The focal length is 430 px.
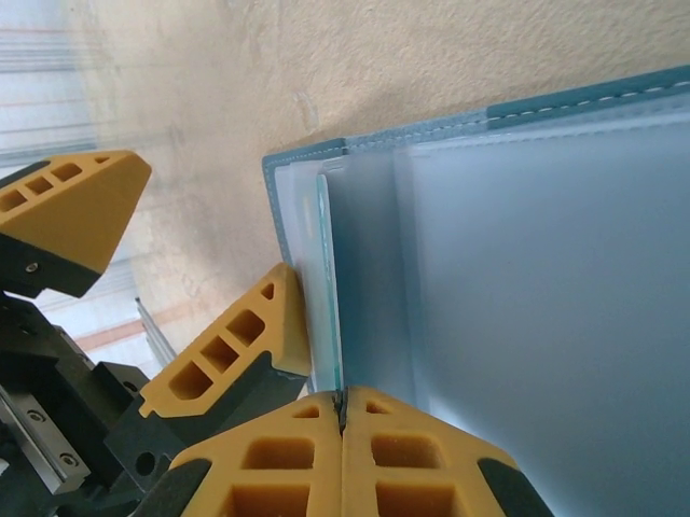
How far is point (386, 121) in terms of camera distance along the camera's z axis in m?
0.103

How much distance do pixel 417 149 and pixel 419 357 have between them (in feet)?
0.176

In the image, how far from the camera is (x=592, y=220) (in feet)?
0.217

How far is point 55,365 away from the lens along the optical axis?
0.155 m

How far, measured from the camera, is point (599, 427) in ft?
0.255

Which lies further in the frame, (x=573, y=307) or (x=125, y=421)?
(x=125, y=421)

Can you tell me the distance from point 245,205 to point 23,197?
89 mm

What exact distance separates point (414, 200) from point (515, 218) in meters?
0.027

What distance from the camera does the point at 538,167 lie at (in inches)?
2.81

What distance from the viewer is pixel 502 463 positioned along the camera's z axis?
6.2 cm

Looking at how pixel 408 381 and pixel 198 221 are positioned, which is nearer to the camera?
pixel 408 381

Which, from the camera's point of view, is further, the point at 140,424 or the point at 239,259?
the point at 239,259

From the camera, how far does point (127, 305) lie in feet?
2.322

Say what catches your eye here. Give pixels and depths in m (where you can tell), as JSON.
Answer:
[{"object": "open card holder", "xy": [518, 268], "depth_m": 0.081}, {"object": "thin credit card", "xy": [330, 291]}]

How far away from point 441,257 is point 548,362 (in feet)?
0.099

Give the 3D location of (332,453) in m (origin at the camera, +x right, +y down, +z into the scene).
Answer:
(-0.002, 0.030, 0.064)

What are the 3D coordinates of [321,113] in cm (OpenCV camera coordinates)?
(-0.6, -4.2, 12.4)

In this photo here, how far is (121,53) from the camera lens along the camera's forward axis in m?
0.307
